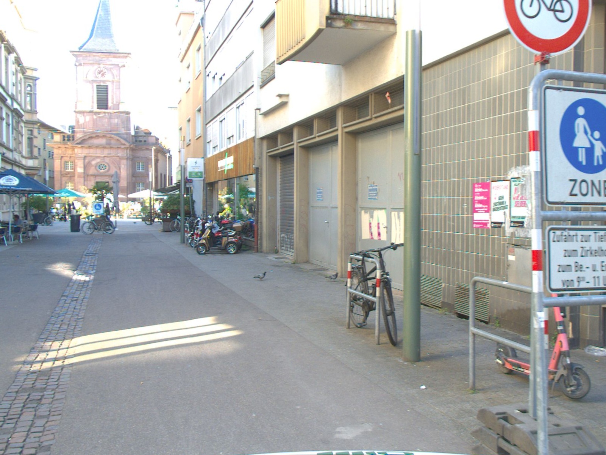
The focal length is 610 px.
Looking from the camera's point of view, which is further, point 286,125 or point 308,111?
point 286,125

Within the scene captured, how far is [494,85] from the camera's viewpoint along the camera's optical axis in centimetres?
799

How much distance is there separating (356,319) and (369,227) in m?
5.13

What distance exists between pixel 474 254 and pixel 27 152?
5233cm

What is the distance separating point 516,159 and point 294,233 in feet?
39.1

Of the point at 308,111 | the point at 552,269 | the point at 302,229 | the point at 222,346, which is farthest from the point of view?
the point at 302,229

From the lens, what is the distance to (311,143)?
52.0ft

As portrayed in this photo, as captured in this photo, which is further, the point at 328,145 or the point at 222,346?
the point at 328,145

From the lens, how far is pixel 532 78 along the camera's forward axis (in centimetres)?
725

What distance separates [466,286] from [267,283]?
5.36m

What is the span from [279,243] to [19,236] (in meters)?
14.4

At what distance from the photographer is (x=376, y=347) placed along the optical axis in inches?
271

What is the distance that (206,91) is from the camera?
3188 cm

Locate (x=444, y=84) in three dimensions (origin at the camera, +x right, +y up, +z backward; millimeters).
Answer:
(2157, 2075, -9235)

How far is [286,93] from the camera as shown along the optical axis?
17046 mm

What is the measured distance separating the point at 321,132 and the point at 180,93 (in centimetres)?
3188

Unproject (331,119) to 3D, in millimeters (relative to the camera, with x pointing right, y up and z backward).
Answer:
(699, 2558, -15157)

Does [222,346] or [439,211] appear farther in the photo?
[439,211]

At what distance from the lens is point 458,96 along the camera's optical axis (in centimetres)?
886

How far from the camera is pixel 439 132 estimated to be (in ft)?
30.8

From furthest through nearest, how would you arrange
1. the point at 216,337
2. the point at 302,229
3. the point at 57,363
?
the point at 302,229
the point at 216,337
the point at 57,363

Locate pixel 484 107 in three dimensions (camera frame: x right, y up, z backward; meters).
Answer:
(2.47, 1.56, -8.21)

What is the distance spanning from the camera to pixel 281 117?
18.1 meters
